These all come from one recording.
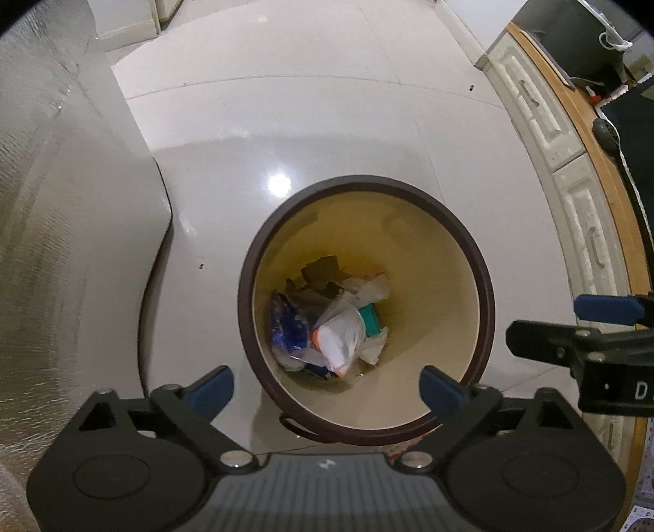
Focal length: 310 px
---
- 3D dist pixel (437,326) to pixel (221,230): 38.3cm
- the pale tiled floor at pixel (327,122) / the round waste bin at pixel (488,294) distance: 50.5cm
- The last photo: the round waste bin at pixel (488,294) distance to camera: 28.6cm
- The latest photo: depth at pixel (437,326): 36.8cm
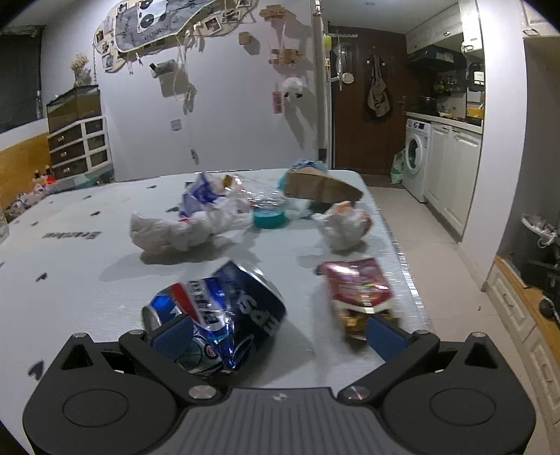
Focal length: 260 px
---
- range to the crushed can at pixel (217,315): 18.7cm
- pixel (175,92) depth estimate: 100.6cm
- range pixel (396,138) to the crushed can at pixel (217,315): 335.4cm
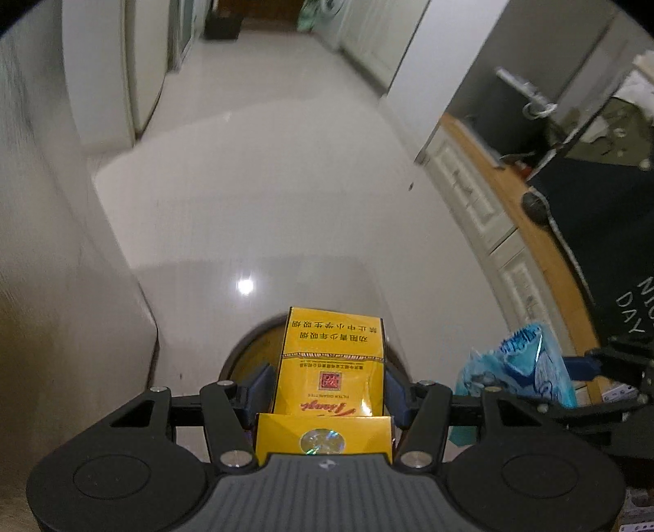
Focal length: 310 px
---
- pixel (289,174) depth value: 88.4cm
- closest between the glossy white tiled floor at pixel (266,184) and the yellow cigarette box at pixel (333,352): The yellow cigarette box
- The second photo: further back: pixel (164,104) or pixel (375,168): Pixel (375,168)
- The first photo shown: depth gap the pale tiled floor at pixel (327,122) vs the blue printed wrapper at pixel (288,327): 19.7cm
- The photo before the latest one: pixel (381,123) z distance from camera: 272.6cm
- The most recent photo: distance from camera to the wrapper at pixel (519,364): 16.2cm
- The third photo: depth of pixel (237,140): 90.9cm
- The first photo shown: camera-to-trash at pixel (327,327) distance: 40.0cm
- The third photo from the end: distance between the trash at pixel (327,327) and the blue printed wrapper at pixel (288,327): 5.2cm
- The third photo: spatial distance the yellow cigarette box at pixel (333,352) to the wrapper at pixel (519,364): 12.0cm
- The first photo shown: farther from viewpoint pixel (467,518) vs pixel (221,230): Pixel (221,230)
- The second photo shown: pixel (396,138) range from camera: 279.1cm
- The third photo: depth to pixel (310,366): 14.1cm
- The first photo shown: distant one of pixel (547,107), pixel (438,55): Pixel (438,55)
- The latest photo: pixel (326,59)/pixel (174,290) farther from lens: Pixel (326,59)
